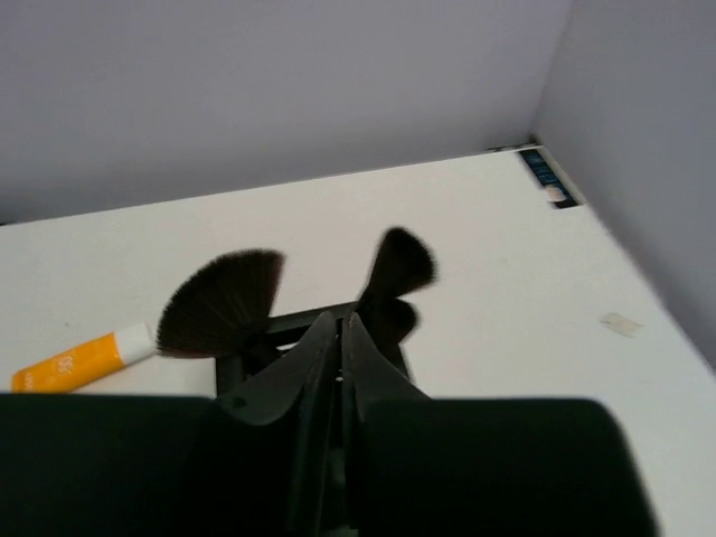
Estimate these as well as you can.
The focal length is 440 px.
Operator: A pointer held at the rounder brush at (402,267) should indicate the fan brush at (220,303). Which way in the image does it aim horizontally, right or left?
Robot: left
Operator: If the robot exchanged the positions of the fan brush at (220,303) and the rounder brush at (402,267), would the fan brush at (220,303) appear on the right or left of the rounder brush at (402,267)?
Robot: right
